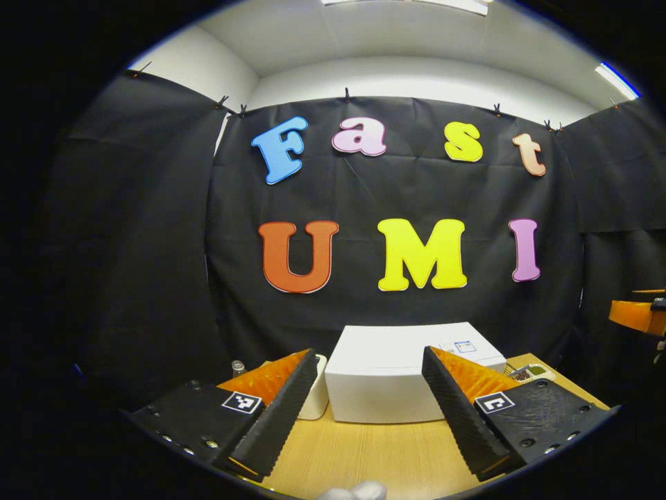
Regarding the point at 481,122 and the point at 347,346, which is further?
the point at 481,122

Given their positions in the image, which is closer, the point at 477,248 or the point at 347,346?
the point at 347,346

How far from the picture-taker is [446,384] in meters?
0.082

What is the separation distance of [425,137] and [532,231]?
24.80 inches

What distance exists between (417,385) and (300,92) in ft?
4.473

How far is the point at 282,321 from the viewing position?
2.557 ft

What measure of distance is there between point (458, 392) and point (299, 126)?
1.035 meters

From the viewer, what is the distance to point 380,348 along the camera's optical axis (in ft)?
1.517

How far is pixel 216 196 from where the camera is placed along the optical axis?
31.71 inches

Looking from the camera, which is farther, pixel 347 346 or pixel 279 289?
pixel 279 289

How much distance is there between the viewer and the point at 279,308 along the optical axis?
0.780m

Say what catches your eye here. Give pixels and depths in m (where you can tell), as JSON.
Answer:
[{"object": "white microwave", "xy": [383, 389], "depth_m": 0.355}, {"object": "wooden table", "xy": [377, 458]}]

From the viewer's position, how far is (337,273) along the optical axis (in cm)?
77.2

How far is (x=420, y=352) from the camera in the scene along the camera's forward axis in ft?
1.363

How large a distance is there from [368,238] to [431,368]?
674mm

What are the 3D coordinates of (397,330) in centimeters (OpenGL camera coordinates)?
(17.1, -25.5, -56.1)

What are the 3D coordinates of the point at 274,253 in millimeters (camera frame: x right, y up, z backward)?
(-216, -12, -794)

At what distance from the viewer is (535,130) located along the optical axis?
0.614m
